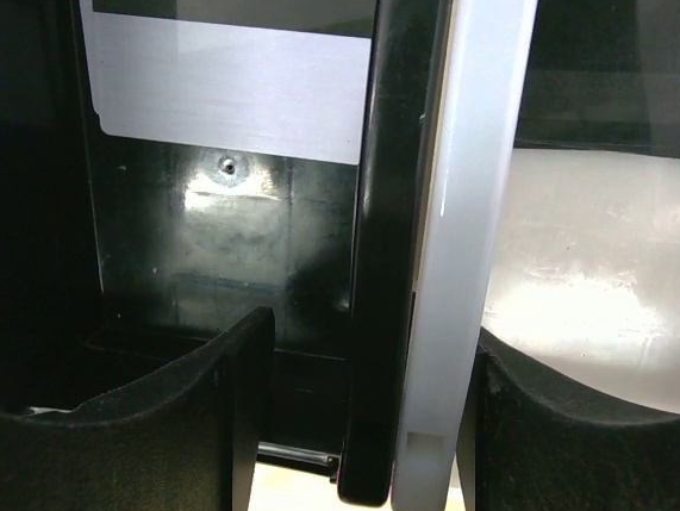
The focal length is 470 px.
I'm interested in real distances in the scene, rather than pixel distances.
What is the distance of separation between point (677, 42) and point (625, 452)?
12.7 cm

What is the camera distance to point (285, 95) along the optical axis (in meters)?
0.144

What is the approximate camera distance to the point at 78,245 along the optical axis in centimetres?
16.2

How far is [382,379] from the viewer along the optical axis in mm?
115

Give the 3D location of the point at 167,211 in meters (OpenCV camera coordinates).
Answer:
(-0.059, -0.015, 0.163)

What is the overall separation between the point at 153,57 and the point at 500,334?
0.143 m

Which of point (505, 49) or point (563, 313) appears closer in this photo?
point (505, 49)

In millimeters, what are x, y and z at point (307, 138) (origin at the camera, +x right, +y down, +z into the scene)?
(-10, -36, 147)

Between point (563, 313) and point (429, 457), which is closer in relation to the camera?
point (429, 457)

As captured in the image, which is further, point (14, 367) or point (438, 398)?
point (14, 367)

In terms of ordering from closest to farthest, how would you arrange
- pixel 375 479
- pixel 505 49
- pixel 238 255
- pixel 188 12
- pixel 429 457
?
pixel 505 49 < pixel 429 457 < pixel 375 479 < pixel 188 12 < pixel 238 255

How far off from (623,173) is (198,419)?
133 millimetres

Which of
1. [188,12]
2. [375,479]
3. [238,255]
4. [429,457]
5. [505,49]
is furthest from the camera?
[238,255]

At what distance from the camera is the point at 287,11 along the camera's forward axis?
0.450 ft

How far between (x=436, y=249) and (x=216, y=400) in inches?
2.00

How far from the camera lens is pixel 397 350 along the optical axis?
113mm

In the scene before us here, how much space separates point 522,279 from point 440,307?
0.077 m

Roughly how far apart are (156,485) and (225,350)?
0.041 metres

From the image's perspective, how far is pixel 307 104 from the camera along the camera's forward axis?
0.144m

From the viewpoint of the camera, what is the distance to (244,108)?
148 mm

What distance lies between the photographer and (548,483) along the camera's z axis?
6.3 cm

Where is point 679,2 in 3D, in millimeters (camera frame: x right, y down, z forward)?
(90, -67, 121)

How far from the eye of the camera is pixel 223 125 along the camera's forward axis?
150 mm
